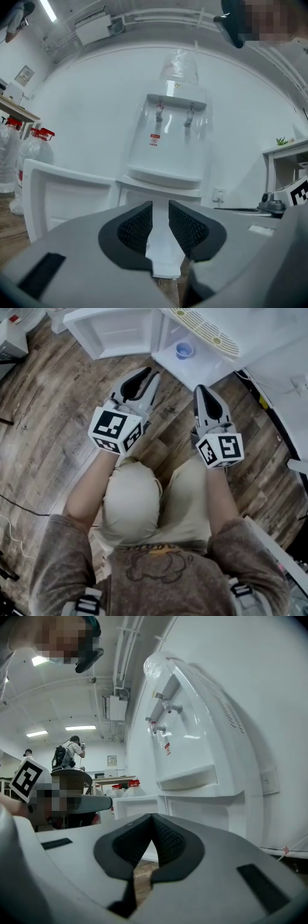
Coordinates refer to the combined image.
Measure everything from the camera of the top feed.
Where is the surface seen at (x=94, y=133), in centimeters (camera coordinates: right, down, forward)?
(-44.0, -15.4, 61.7)

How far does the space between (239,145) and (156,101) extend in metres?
0.685

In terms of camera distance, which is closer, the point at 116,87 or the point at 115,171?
the point at 115,171

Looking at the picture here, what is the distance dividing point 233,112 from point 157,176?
0.874 m

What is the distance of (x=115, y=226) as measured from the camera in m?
0.055

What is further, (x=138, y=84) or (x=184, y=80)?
(x=138, y=84)

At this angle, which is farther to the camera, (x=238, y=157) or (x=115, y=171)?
(x=238, y=157)

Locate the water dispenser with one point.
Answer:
(169,140)

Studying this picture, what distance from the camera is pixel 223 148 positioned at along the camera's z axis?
543 mm

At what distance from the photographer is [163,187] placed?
0.851 feet

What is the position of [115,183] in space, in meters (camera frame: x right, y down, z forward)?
(-0.127, 0.095, 0.289)

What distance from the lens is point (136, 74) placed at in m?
0.731

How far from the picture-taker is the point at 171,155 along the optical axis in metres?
0.313

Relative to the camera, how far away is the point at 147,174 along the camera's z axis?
250 millimetres

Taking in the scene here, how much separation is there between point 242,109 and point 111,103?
3.811 feet

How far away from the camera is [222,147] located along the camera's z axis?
54.6cm

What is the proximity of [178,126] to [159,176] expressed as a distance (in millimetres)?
207

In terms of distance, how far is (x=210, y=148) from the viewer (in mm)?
273
